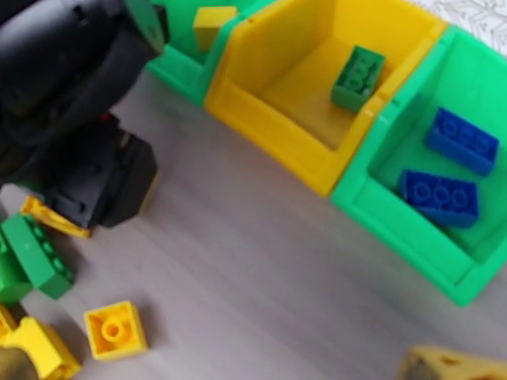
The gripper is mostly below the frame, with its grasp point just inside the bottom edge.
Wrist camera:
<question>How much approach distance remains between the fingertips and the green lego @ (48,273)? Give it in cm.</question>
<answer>13.9 cm.</answer>
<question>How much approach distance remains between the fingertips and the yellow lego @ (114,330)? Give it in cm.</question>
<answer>11.7 cm.</answer>
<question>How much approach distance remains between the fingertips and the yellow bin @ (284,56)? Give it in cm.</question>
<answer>29.8 cm.</answer>
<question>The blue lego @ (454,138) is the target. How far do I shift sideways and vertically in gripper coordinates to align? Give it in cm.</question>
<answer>Right: 18.7 cm / down: 2.6 cm.</answer>
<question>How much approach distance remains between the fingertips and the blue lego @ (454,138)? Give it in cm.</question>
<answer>22.0 cm.</answer>
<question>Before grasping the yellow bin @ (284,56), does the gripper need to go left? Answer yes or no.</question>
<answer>No.</answer>
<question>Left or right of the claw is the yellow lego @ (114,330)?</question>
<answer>Left.</answer>
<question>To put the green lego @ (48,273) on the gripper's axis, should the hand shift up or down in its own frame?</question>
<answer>Down.</answer>
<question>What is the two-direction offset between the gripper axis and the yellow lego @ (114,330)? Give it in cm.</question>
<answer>Left: 7.3 cm / down: 11.9 cm.</answer>
